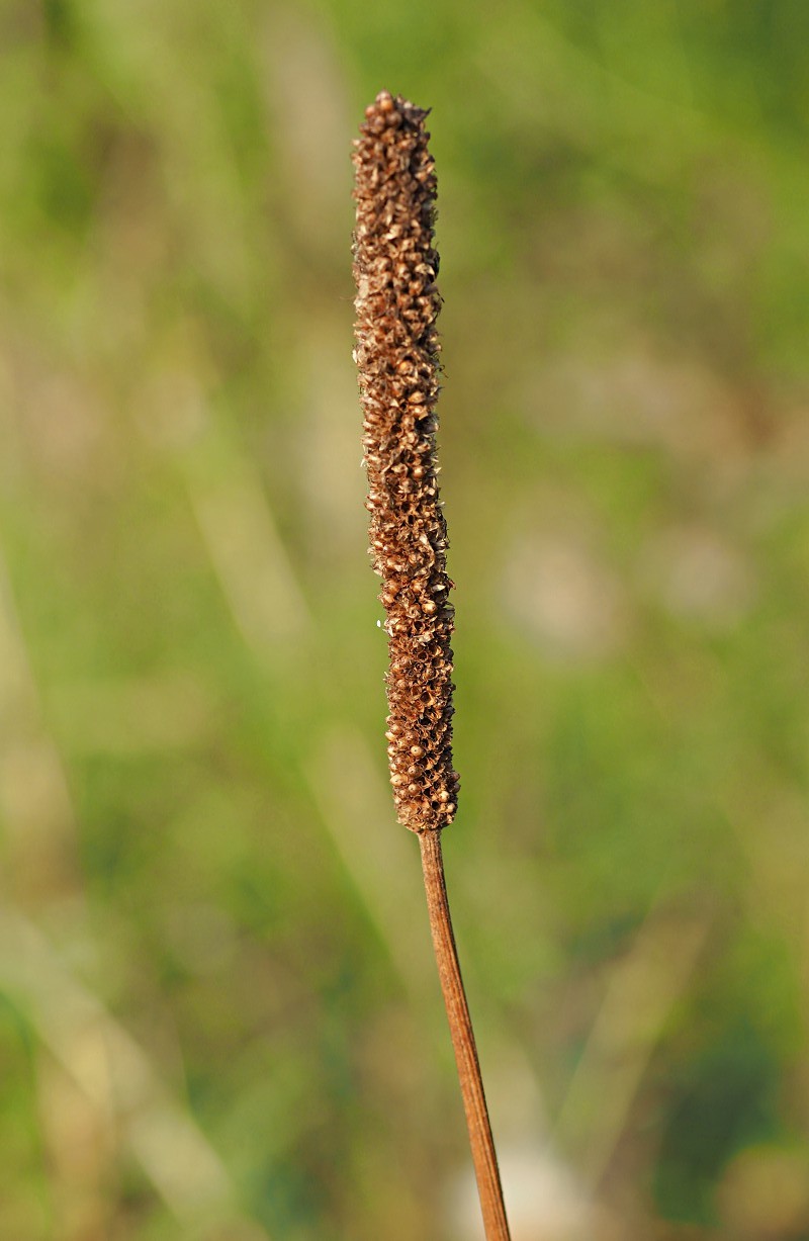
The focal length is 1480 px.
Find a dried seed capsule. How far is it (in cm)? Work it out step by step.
Location: (403, 449)
Endpoints: (383, 92), (424, 826)
Size in pixels = √((424 − 383)² + (826 − 92)²) = 735 px
True size ≈ 7.5 cm
Distance = focal length × true size ÷ size in pixels = 1480 × 7.5 ÷ 735 = 15.1 cm
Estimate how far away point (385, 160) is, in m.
0.143
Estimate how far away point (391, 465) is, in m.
0.152
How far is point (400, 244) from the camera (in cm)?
14.3
